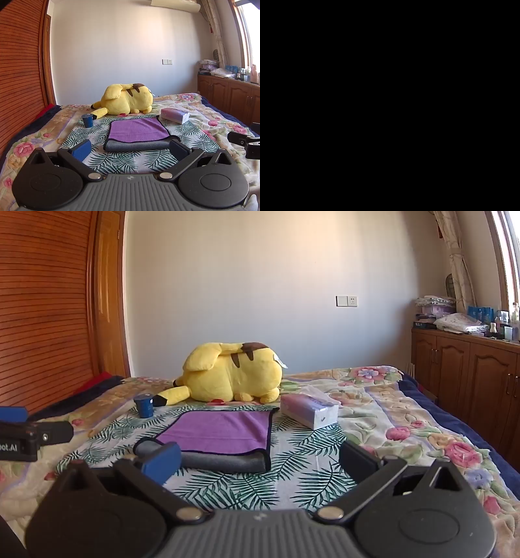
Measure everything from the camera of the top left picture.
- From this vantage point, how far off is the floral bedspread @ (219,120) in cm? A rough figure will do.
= 66
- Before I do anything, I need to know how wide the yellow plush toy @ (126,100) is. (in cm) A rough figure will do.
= 22
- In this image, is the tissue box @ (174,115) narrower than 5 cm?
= no
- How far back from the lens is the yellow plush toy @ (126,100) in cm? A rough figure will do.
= 87
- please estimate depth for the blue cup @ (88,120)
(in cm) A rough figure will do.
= 64
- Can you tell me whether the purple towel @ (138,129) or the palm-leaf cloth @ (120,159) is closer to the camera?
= palm-leaf cloth
